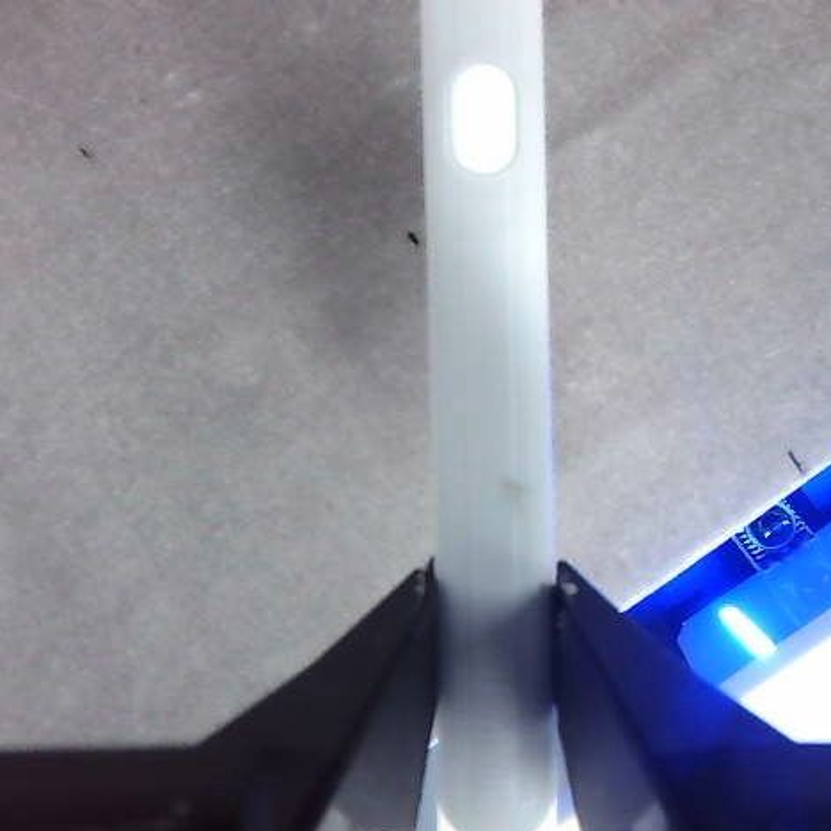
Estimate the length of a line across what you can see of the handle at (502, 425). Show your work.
True size ~ 1.7 cm
Edge pixels: (431, 427), (550, 424)
Size in pixels = sqrt((550 - 431)**2 + (427 - 424)**2) = 119 px
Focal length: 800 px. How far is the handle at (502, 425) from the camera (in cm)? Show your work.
Depth = focal length * true size / size in pixels = 800 * 1.7 / 119 = 11.4 cm
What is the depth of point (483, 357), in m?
0.11
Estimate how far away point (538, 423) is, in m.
0.12
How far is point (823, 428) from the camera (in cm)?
28.6
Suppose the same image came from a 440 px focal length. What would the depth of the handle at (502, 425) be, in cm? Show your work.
Depth = focal length * true size / size in pixels = 440 * 1.7 / 119 = 6.3 cm
